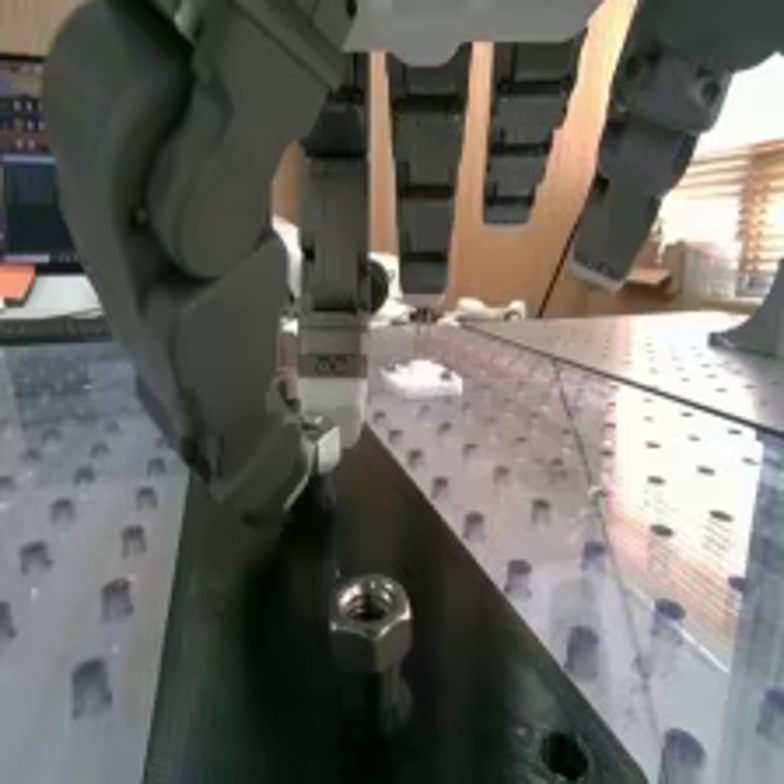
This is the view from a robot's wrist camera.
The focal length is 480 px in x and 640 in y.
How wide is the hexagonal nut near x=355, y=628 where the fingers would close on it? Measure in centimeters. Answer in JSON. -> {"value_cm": 1.2}
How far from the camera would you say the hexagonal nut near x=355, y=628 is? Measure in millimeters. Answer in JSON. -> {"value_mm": 73}
